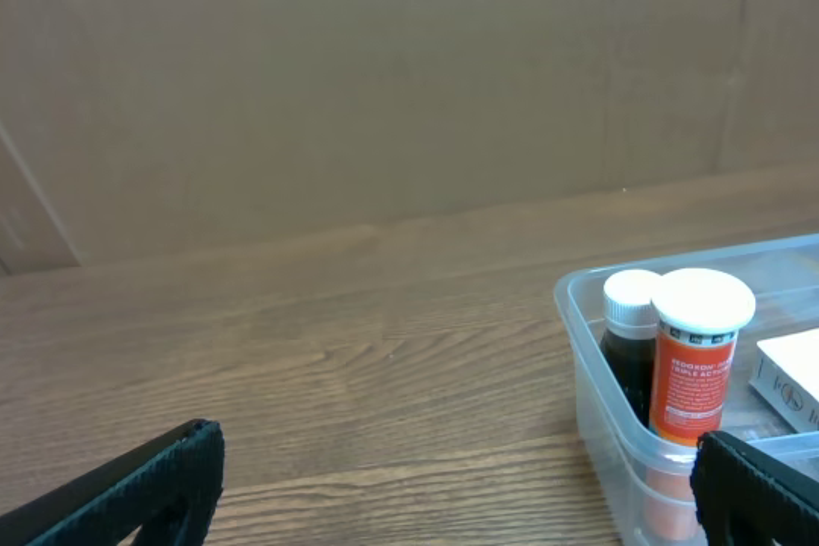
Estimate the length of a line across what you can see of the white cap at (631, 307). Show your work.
Real size ≈ 3.2 cm
Opposite edges: (631, 270), (631, 338)
Size in pixels = 338 - 270 = 68 px
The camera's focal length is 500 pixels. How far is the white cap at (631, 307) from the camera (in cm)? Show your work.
Distance from the camera = focal length · real size / size in pixels = 500 · 3.2 / 68 = 23.5 cm
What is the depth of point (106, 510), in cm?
6.5
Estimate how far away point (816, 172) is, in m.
0.58
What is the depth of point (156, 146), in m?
0.54
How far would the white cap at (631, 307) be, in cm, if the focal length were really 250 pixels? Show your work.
Distance from the camera = focal length · real size / size in pixels = 250 · 3.2 / 68 = 11.8 cm
